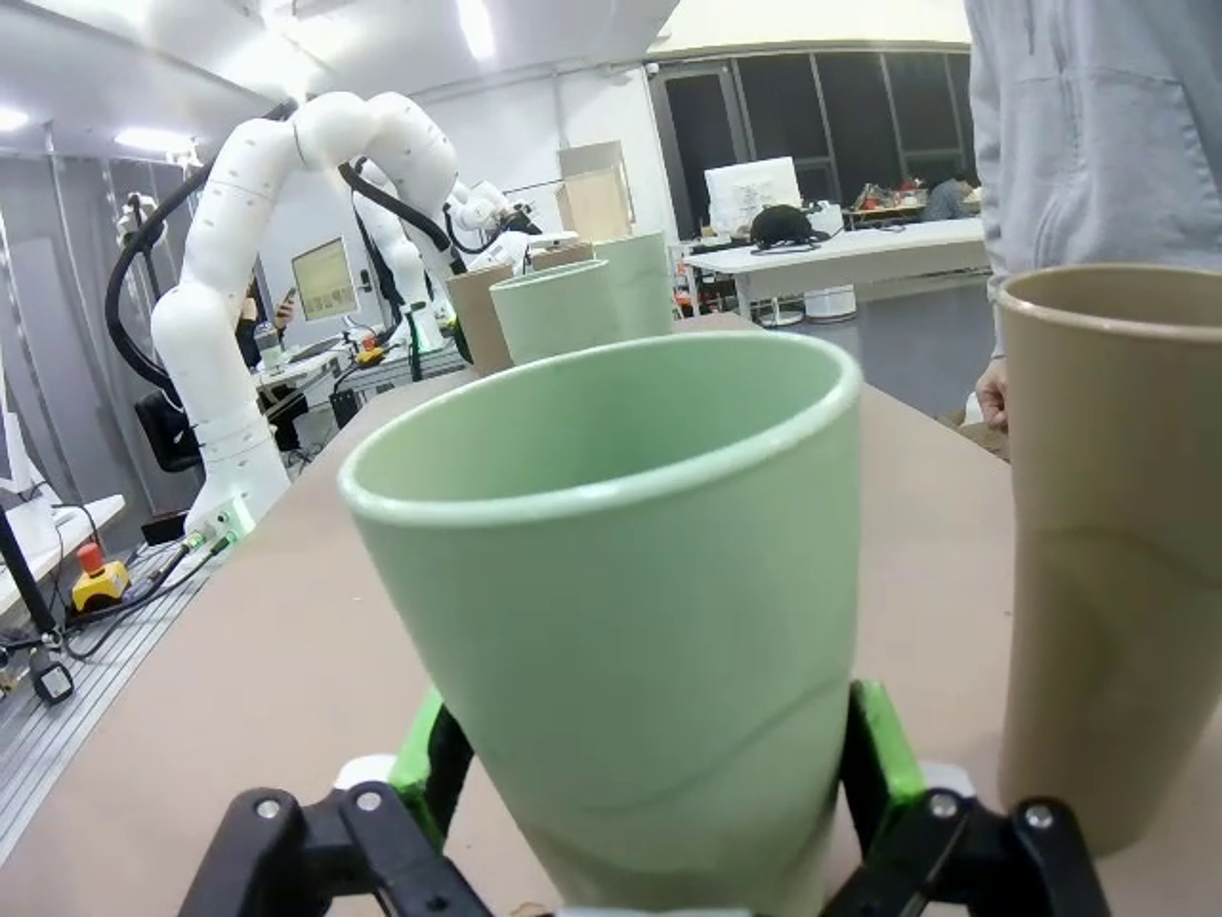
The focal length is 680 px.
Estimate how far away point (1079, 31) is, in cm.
35.7
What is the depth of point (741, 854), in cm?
9.9
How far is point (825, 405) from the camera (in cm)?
8.0
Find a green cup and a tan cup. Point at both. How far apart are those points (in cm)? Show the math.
Green cup: pixel (558, 310), depth: about 44.6 cm
Tan cup: pixel (1114, 344), depth: about 10.0 cm
Gap in the image plane: about 15.7 cm
Depth gap = 44.6 - 10.0 = 34.6 cm
Distance = sqrt(gap in the image plane^2 + depth gap^2) = sqrt(15.7^2 + 34.6^2) = 38.0 cm
